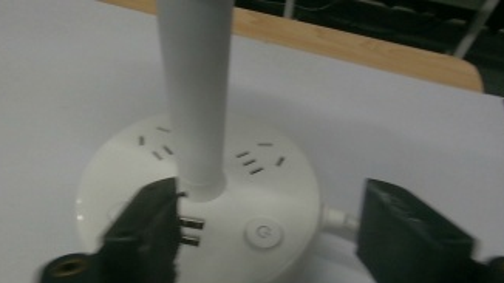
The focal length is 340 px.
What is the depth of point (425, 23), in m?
1.68
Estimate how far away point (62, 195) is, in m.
0.19
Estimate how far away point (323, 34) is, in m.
0.37
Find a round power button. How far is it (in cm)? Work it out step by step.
Location: (263, 234)
Endpoints: (245, 233), (282, 233)
Apparent size = 282 − 245 = 37 px
Physical size ≈ 1.6 cm
Depth = focal length × physical size / apparent size = 340 × 1.6 / 37 = 14.7 cm
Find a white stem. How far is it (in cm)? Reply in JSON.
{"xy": [194, 93], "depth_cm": 11.5}
